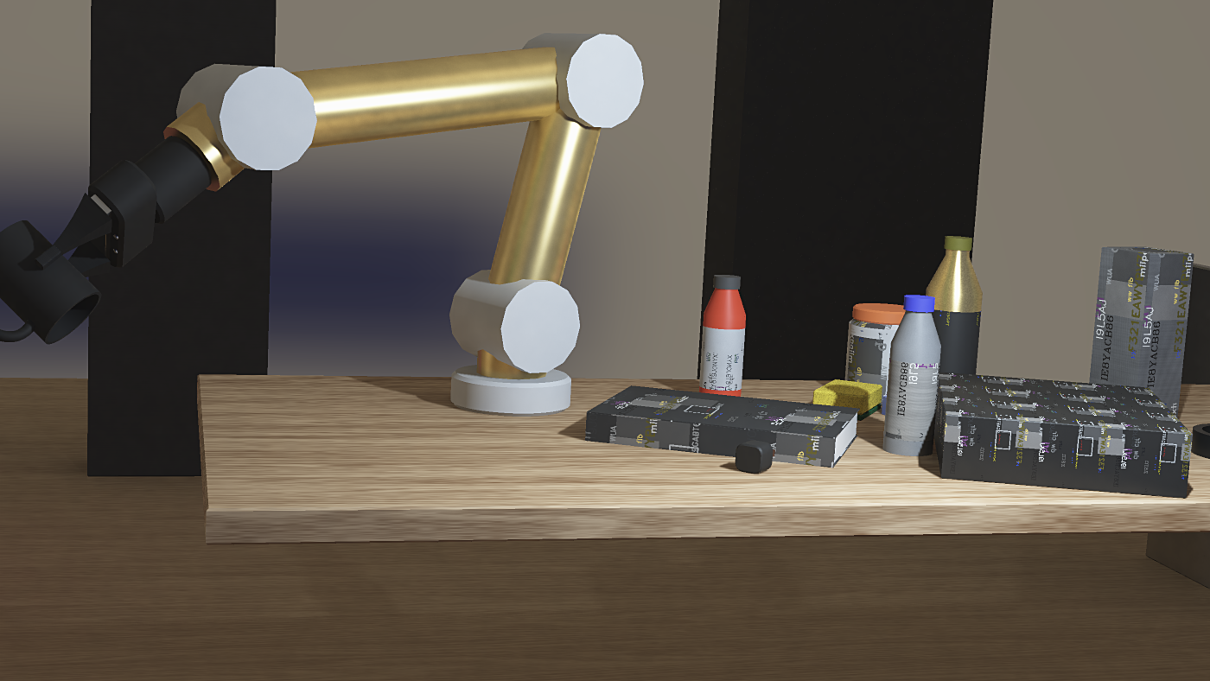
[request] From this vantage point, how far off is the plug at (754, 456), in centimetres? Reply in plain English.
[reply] Its depth is about 161 cm.
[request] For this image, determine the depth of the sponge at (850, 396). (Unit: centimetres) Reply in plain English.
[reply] Approximately 190 cm.
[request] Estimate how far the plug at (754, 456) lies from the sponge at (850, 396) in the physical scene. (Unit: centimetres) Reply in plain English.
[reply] About 32 cm, straight-line.
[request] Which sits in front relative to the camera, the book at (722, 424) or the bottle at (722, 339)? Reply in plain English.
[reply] Pretty sure it's the book.
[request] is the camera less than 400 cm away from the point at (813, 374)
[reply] no
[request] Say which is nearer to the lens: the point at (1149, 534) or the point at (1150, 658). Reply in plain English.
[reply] The point at (1150, 658), it seems.
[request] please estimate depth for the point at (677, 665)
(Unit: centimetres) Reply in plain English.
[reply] Approximately 332 cm.
